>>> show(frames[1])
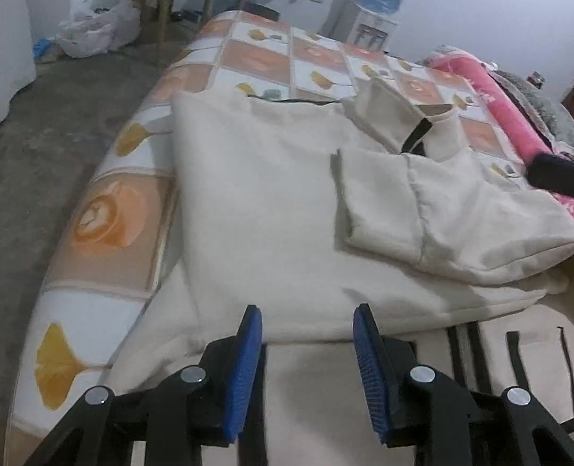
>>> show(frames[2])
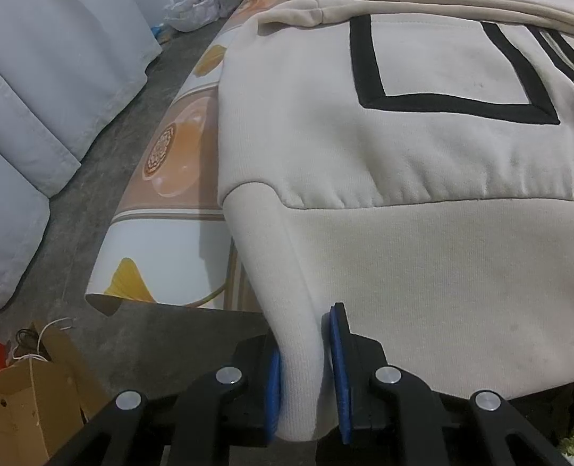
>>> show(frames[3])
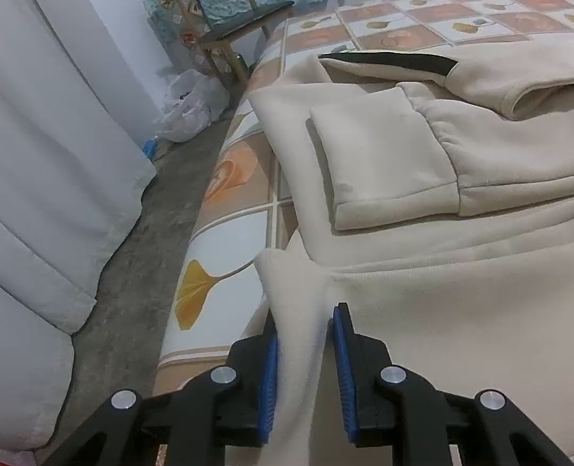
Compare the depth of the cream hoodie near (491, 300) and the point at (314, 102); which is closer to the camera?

the cream hoodie near (491, 300)

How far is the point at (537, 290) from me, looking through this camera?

~4.0in

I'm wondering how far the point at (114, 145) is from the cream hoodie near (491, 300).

~59.7in

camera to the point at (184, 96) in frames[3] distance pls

~63.4in

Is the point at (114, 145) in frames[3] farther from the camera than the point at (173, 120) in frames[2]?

yes

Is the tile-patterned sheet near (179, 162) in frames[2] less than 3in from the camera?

no

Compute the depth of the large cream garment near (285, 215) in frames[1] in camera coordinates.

~8.7in

